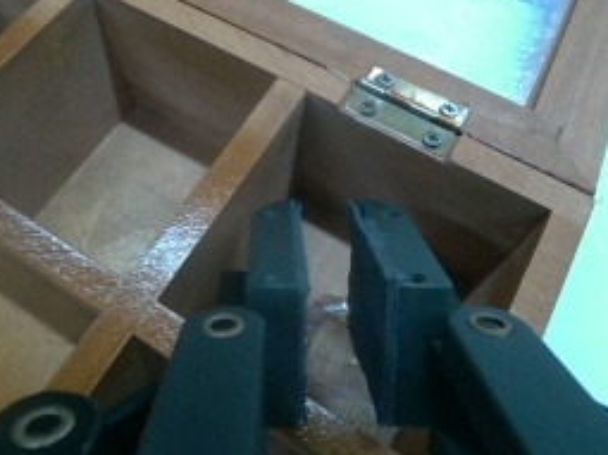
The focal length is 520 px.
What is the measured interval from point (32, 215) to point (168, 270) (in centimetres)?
7.8

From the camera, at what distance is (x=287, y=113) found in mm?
111

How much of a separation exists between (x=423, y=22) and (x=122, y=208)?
128 mm

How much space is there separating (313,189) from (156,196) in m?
0.049

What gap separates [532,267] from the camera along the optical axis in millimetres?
99

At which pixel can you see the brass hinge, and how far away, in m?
[404, 108], 0.114 m

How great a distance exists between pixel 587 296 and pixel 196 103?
12.5 centimetres

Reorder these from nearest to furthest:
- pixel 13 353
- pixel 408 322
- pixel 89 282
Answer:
1. pixel 408 322
2. pixel 89 282
3. pixel 13 353

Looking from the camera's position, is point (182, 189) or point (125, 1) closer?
point (125, 1)

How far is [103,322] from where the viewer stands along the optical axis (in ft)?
0.297

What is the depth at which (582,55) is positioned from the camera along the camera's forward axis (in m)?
0.135

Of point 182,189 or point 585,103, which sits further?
point 182,189

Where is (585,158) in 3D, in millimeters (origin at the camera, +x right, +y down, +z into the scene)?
(60, -15, 113)

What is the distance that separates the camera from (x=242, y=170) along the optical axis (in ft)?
0.344

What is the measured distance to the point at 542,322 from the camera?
3.77 inches

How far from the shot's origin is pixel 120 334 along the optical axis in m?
0.090

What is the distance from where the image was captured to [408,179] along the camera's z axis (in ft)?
0.394

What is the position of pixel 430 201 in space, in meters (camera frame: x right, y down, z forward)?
(0.029, -0.006, 0.123)
